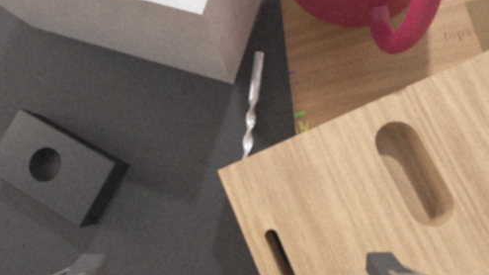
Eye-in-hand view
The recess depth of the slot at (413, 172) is 0.6 in.
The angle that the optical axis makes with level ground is 81°.
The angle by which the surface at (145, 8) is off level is 90°.
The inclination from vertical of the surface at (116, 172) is 1°.
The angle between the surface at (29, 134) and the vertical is 90°.
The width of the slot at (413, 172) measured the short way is 0.7 in.
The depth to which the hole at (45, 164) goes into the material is 0.4 in.
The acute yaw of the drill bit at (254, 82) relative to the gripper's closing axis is 82°.
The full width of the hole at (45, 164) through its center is 0.7 in.
